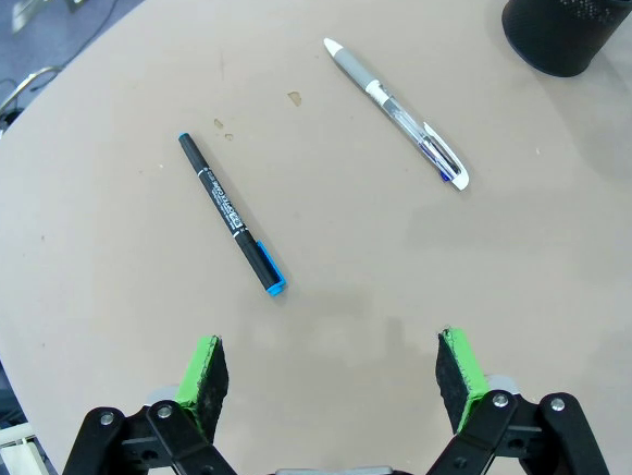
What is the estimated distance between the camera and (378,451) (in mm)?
230

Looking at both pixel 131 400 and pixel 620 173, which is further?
pixel 131 400

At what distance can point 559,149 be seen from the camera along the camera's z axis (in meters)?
0.234

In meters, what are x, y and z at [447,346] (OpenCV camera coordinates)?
(0.044, 0.037, 0.124)

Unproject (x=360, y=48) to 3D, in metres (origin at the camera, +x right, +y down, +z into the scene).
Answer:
(0.032, -0.138, 0.265)

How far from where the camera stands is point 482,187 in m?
0.240

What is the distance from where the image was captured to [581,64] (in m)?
0.223

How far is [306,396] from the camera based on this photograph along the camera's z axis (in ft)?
0.793

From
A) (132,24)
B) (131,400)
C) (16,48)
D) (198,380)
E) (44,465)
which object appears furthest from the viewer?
(16,48)

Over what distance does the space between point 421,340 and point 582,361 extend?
0.386ft

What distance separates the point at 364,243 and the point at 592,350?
17.6 centimetres

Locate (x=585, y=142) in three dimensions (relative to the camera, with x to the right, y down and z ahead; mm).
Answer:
(193, -68, 231)

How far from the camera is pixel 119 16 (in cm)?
136.0

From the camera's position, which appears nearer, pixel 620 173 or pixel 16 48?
pixel 620 173

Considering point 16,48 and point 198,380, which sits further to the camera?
point 16,48

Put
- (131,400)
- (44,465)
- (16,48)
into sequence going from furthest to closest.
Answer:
(16,48) > (44,465) > (131,400)

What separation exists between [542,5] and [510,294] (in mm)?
188

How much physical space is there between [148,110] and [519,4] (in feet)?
0.954

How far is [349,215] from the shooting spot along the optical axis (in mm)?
252

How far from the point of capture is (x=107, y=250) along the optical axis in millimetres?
278

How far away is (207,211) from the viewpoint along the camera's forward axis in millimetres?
268

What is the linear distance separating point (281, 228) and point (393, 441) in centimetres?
15.9

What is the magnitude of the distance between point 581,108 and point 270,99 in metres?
0.232
